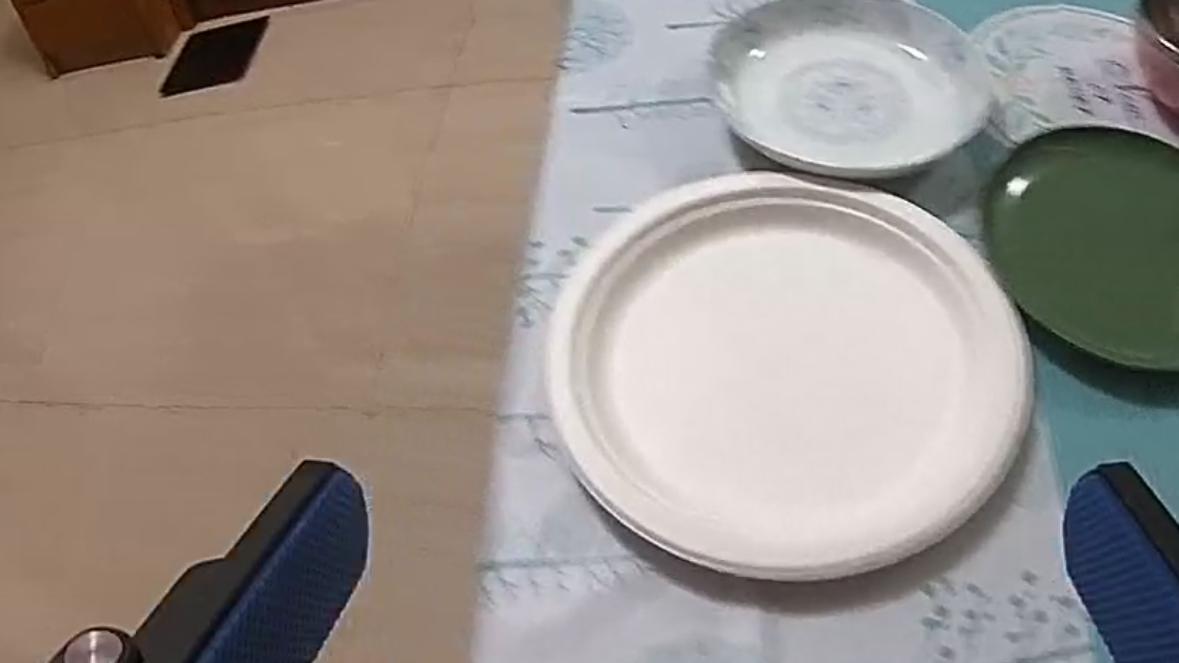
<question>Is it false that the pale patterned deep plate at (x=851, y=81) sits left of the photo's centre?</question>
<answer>Yes</answer>
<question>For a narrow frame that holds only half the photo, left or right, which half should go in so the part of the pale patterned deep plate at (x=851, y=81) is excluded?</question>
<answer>Left</answer>
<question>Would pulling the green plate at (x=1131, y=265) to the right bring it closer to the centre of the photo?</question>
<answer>No</answer>
